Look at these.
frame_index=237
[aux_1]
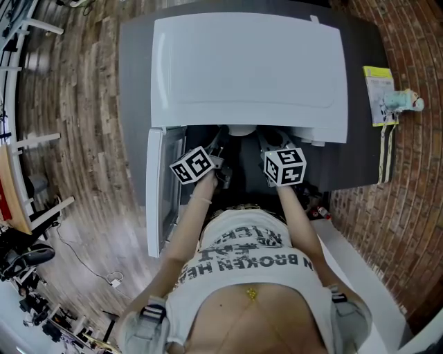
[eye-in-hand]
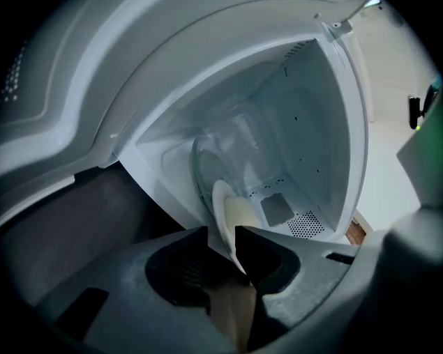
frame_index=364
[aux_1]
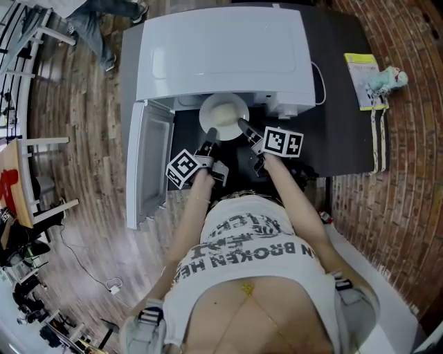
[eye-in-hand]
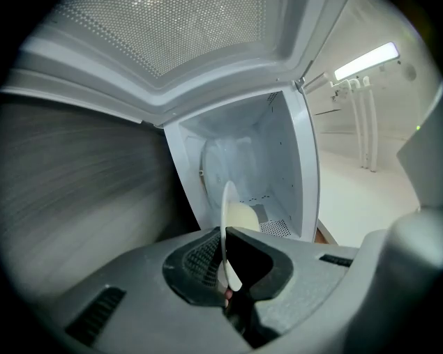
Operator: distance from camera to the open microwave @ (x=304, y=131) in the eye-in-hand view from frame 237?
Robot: Looks like 15.3 cm.
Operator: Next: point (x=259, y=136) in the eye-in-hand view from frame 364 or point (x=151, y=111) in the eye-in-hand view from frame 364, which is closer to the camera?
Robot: Pretty sure it's point (x=151, y=111) in the eye-in-hand view from frame 364.
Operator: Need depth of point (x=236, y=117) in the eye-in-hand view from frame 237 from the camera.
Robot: The camera is 29.0 cm from point (x=236, y=117) in the eye-in-hand view from frame 237.
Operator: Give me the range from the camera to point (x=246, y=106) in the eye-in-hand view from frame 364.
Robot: The camera is 16.6 cm from point (x=246, y=106) in the eye-in-hand view from frame 364.
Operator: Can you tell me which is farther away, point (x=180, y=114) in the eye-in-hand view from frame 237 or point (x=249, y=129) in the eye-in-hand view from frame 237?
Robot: That's point (x=249, y=129) in the eye-in-hand view from frame 237.
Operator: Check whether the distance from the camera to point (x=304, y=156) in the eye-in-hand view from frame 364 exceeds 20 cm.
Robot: no
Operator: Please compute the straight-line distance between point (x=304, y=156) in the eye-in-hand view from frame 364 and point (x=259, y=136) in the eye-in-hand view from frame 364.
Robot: That's roughly 25.9 cm.
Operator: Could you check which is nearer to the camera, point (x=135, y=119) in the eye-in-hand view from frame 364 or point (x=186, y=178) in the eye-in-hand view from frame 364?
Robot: That would be point (x=135, y=119) in the eye-in-hand view from frame 364.
